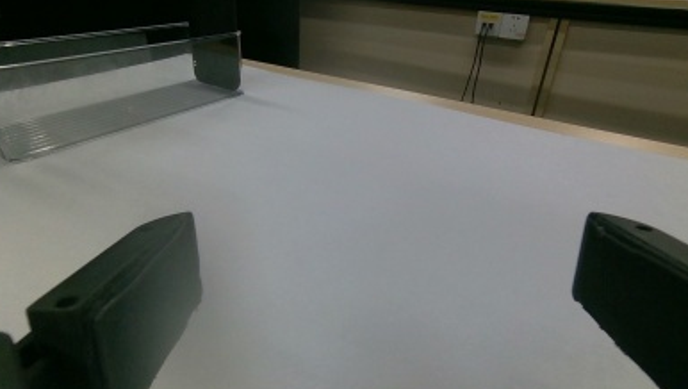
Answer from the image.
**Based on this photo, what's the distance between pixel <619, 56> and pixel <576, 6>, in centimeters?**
21.6

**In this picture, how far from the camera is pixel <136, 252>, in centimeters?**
7.0

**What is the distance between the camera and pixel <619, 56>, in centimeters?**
124.5

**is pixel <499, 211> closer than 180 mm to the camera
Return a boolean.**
false

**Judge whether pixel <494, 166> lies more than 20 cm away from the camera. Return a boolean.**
true

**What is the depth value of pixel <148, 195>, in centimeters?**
28.0

